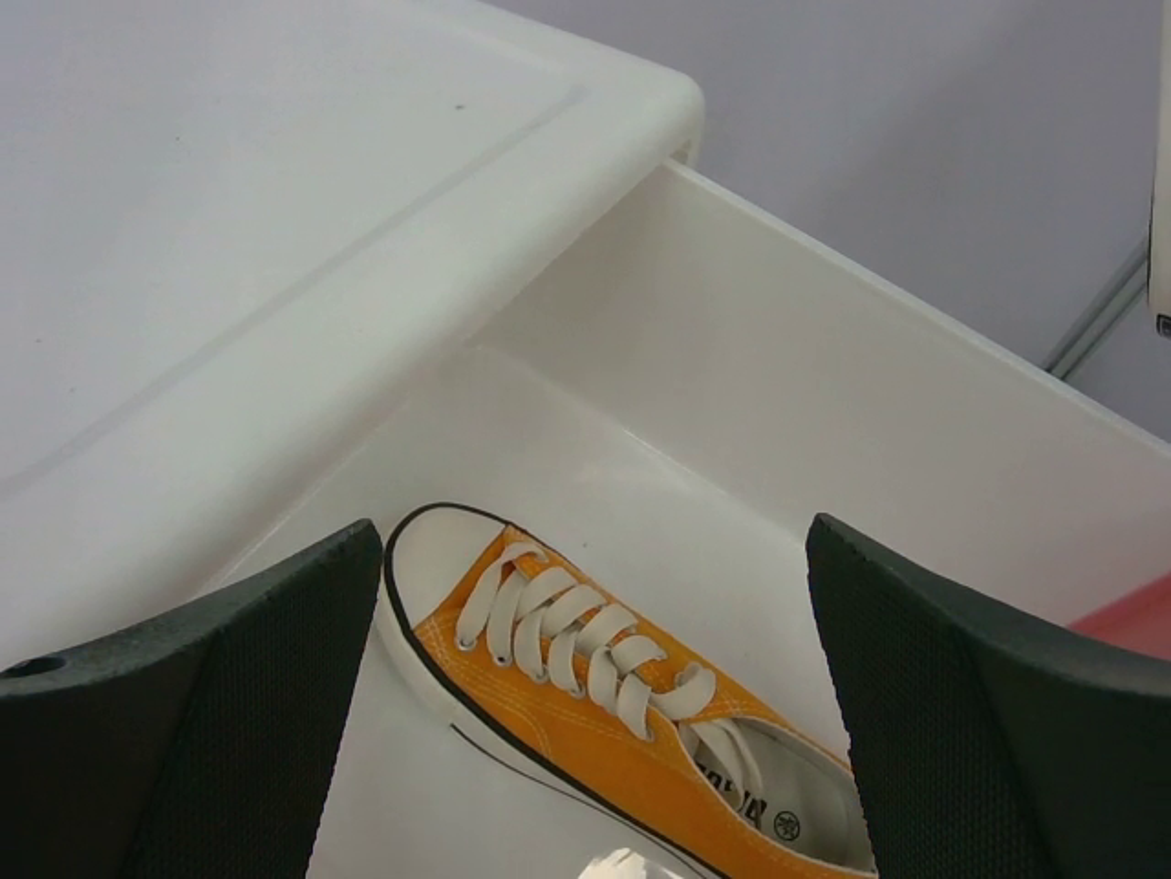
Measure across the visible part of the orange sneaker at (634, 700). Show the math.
True size ≈ 7.8 cm
Endpoints: (567, 794), (677, 641)
Size in pixels = √((677 − 567)² + (794 − 641)²) = 188 px
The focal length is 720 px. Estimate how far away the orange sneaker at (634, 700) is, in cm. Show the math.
Depth = focal length × true size / size in pixels = 720 × 7.8 / 188 = 29.9 cm
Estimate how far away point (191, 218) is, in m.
0.219
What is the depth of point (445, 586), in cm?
31.1
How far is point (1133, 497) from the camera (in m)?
0.301
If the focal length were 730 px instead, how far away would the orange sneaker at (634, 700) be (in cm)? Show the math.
Depth = focal length × true size / size in pixels = 730 × 7.8 / 188 = 30.3 cm
